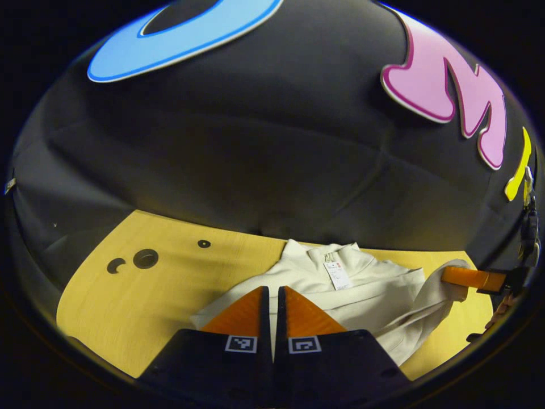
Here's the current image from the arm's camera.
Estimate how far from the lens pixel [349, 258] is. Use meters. approx. 0.319 m
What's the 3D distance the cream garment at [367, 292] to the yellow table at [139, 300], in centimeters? approx. 39.7 cm
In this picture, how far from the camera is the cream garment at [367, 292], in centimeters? approx. 26.4 cm
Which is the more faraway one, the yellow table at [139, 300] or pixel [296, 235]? pixel [296, 235]
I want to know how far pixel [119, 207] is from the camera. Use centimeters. approx. 33.7 cm
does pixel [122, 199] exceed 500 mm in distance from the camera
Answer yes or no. no
